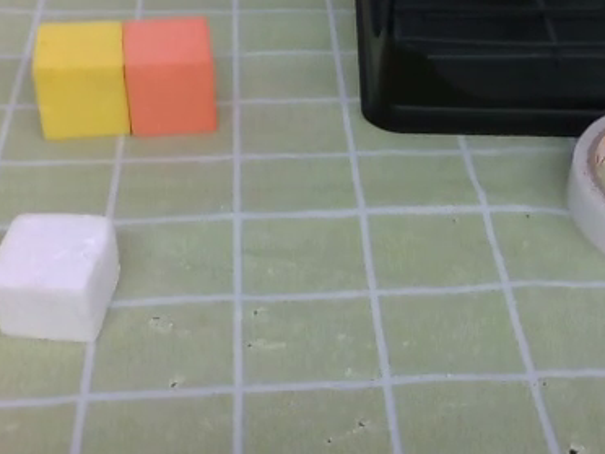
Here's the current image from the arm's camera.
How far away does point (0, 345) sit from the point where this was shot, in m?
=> 0.347 meters
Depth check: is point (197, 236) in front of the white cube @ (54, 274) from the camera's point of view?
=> no
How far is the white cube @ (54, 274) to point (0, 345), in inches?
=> 1.3 inches
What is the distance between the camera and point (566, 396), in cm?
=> 32.9 centimeters
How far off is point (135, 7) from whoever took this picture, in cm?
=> 53.5 centimeters
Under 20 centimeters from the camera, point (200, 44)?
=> no
